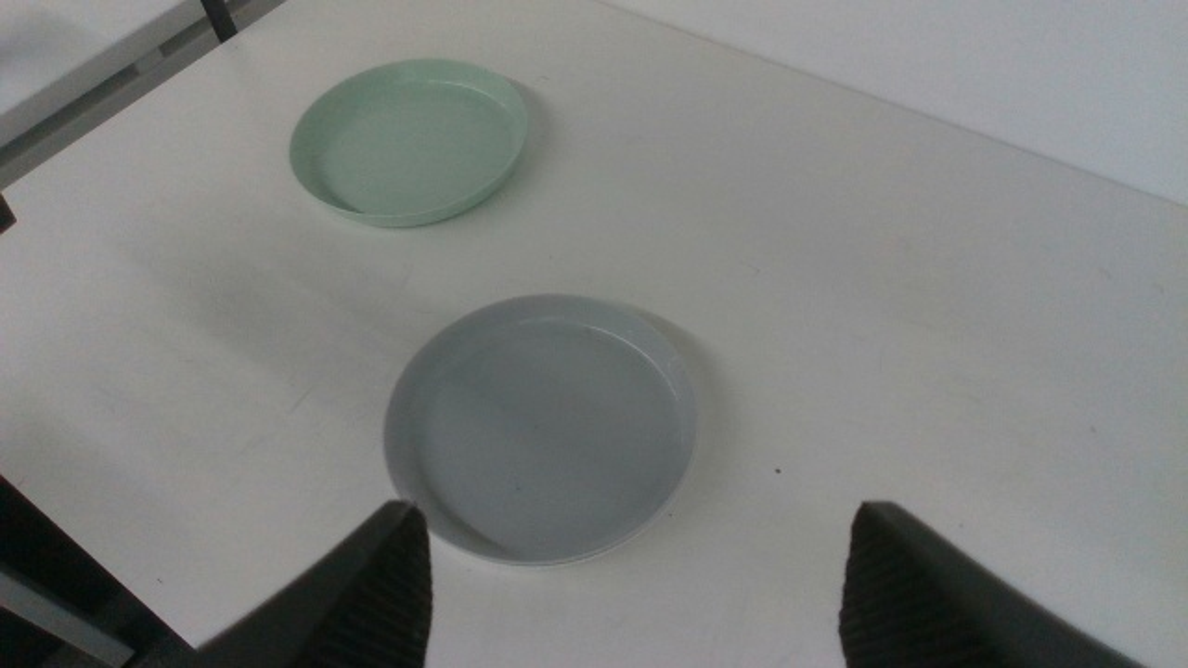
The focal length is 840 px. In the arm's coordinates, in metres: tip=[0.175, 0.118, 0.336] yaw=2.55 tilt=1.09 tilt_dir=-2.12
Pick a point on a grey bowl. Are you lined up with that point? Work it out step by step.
Grey bowl: pixel (542, 425)
Going straight down, the gripper lands: below the picture
Gap right in the picture ≈ -0.063 m
Gap up in the picture ≈ 0.242 m
Picture right, in the arm's axes = (cos(yaw), sin(yaw)) = (cos(2.55), sin(2.55)) = (-0.830, 0.558)
Picture up, in the arm's axes = (-sin(yaw), cos(yaw)) = (-0.558, -0.830)
Move = gap right × picture right + gap up × picture up = -0.063 × (-0.830, 0.558) + 0.242 × (-0.558, -0.830) = (-0.083, -0.236) m
Target = tip + move = (0.175, 0.118) + (-0.083, -0.236) = (0.092, -0.118) m
Length of the move = √((-0.083)² + (-0.236)²) = 0.250 m
Lined up (within 0.02 m)? 0.250 ≥ 0.02, so no
